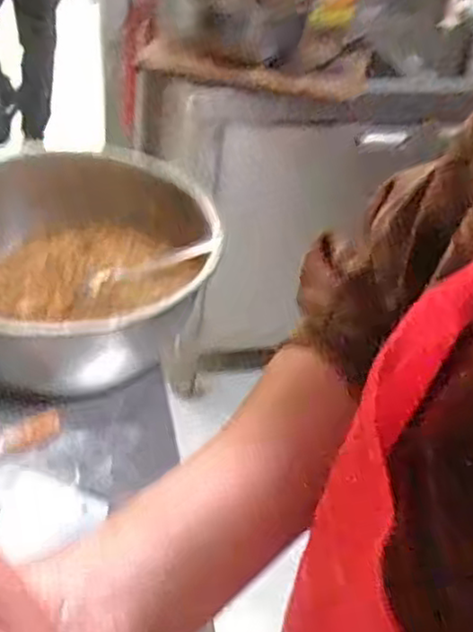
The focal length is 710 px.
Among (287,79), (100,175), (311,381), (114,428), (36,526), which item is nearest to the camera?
(311,381)

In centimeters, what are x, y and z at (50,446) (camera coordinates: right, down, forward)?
(-18.5, 12.9, 68.0)

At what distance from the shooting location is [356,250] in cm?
32.9

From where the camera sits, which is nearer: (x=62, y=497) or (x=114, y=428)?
(x=62, y=497)

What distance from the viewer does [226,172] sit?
4.955ft

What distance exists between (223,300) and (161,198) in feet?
2.646

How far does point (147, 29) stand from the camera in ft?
4.814

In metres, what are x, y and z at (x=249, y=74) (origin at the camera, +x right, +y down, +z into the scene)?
(0.018, -0.423, 1.339)

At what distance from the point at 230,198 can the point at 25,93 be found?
142.2 centimetres

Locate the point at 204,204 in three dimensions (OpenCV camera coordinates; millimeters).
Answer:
(-43, -139, 927)

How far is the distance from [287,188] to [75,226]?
0.776 metres

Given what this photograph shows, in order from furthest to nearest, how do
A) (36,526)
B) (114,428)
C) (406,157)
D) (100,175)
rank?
(406,157)
(100,175)
(114,428)
(36,526)

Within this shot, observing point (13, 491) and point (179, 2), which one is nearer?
point (13, 491)

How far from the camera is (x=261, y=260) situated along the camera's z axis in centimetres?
171.1

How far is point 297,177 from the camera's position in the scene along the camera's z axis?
1568 millimetres

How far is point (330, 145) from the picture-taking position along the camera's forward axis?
5.017ft

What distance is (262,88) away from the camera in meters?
1.365

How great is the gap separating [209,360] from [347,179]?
0.537m

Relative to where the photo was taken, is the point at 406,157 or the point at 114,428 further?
the point at 406,157

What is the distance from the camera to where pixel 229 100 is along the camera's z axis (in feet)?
4.434

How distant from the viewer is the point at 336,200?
1.639 meters

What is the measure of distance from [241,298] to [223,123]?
0.452m

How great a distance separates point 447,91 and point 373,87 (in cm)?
19.3
